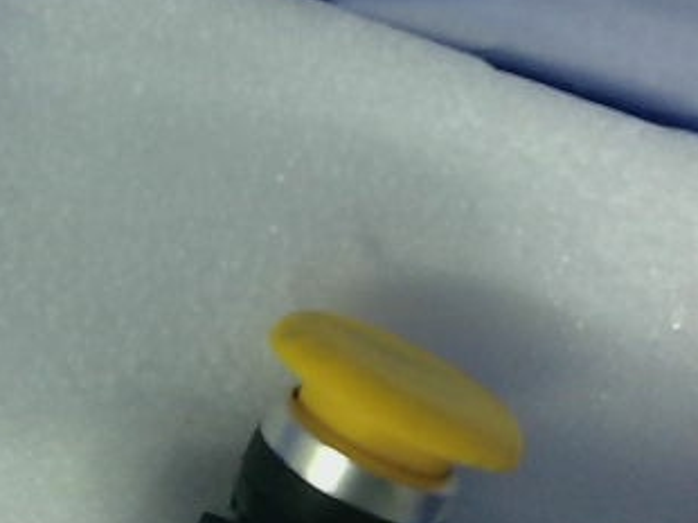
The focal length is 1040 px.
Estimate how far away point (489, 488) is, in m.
0.17
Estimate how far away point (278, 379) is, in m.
0.17
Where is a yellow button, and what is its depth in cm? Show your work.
Pixel: (386, 402)
Edges: (272, 346), (514, 467)
Size in pixels = √((514 − 272)² + (467 − 346)²) = 271 px
Physical size ≈ 3.6 cm
Distance from the camera = focal length × physical size / size in pixels = 1040 × 3.6 / 271 = 13.8 cm
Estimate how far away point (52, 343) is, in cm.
16.2
